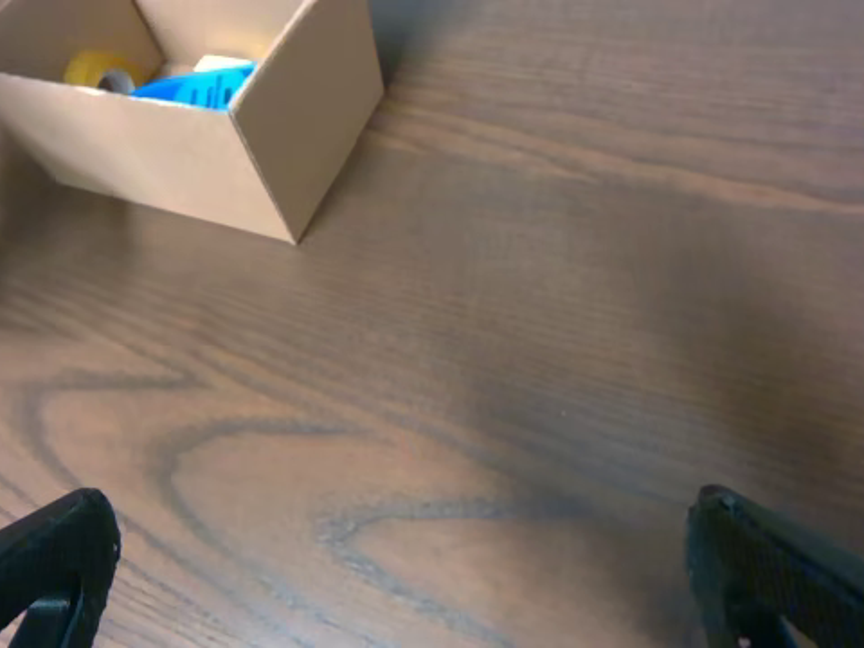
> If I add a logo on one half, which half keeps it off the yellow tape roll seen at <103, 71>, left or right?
right
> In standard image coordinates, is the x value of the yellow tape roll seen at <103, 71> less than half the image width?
yes
